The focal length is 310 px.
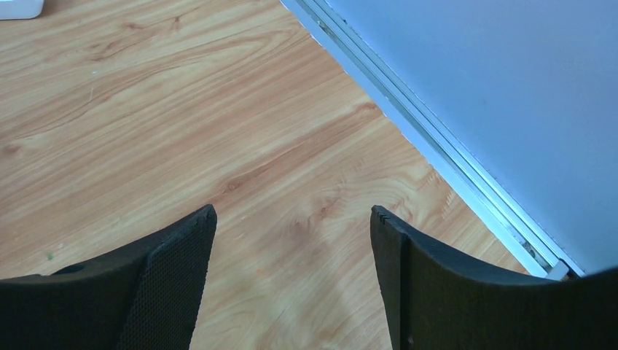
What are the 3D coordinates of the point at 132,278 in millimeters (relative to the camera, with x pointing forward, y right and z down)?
(76, -43, 26)

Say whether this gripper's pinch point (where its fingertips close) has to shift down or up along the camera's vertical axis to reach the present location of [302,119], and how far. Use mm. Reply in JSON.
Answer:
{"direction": "up", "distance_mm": 65}

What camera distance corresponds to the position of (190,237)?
115 mm

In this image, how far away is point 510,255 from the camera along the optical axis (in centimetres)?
24.4

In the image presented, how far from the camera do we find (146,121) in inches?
9.74

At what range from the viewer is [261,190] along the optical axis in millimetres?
237

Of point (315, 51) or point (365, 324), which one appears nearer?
point (365, 324)

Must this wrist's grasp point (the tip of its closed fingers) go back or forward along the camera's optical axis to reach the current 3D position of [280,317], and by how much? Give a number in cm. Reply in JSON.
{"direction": "forward", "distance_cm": 5.5}

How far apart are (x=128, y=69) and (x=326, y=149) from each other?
181 mm

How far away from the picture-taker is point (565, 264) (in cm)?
27.7

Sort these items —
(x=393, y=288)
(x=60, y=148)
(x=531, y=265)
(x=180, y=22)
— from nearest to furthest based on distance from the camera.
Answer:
(x=393, y=288)
(x=60, y=148)
(x=531, y=265)
(x=180, y=22)

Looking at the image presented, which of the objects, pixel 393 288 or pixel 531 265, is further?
pixel 531 265

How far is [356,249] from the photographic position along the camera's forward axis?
0.749 ft

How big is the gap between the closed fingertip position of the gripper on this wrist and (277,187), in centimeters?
9.2

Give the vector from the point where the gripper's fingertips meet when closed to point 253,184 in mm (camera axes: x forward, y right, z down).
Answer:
(89, -34, -11)

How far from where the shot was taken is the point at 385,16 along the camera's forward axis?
335 millimetres

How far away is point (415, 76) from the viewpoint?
344 millimetres

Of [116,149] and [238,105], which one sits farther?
[238,105]

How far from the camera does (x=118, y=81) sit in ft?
0.847

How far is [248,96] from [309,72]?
6.2 centimetres

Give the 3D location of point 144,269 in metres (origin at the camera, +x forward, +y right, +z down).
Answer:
(0.083, -0.043, 0.026)

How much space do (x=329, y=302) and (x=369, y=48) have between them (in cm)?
29.3

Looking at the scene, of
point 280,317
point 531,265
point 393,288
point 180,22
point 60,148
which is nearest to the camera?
point 393,288

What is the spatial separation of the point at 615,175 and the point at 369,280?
21.0 centimetres

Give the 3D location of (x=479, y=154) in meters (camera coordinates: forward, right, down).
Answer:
(0.325, 0.181, -0.020)

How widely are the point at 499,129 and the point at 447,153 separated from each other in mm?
52

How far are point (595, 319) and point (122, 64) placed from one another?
317 mm
